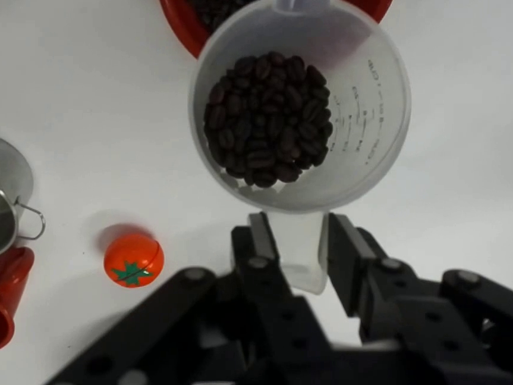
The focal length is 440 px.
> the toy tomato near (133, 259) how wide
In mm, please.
61 millimeters.
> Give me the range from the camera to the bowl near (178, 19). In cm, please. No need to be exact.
29 centimeters.
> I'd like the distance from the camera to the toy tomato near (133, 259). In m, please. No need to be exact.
0.44 meters.
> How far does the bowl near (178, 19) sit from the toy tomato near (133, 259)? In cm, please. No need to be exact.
24 centimeters.
